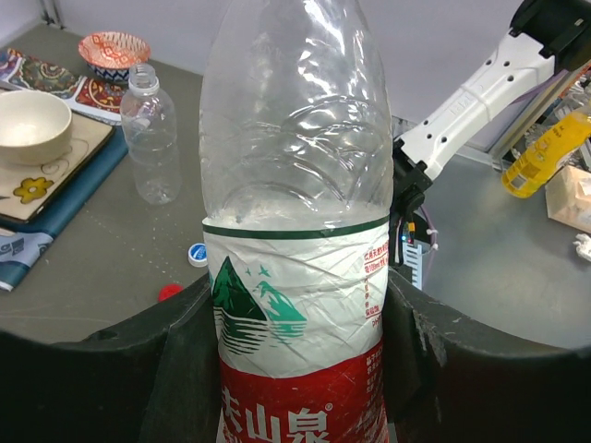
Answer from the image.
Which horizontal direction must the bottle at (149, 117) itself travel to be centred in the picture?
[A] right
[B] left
[A]
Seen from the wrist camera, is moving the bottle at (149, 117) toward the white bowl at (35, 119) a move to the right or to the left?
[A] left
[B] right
[A]
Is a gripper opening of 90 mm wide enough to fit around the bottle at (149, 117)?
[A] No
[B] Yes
[B]
